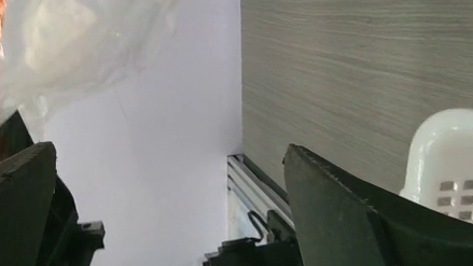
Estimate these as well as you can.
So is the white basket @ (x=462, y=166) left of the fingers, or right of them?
Right.
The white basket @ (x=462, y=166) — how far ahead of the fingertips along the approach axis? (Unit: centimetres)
Around 4.1 centimetres.
